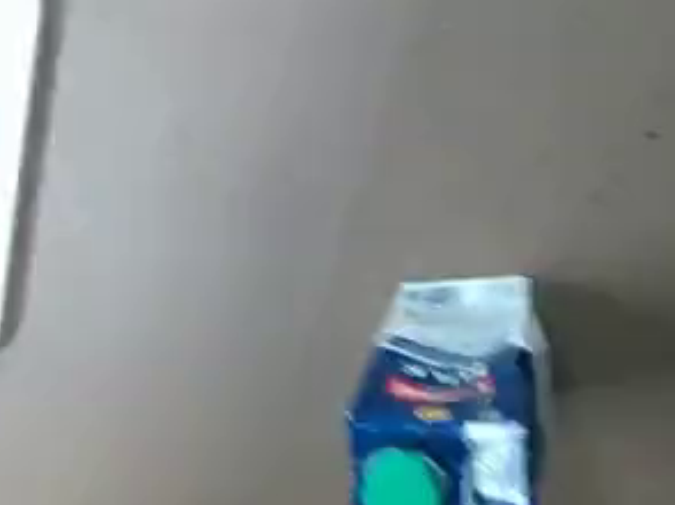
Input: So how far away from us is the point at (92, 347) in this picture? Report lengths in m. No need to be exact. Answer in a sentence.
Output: Looking through the camera, the point at (92, 347) is about 0.57 m away.
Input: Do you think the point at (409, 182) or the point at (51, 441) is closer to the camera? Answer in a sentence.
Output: Between the point at (409, 182) and the point at (51, 441), the lens is nearest to the point at (409, 182).
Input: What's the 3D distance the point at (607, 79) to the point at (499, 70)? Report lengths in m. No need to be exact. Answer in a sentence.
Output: The direct distance between the point at (607, 79) and the point at (499, 70) works out to 0.05 m.
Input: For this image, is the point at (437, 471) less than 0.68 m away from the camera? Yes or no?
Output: Yes
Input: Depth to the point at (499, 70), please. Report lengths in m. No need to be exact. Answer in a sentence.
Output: The camera sees the point at (499, 70) at a depth of 0.49 m.
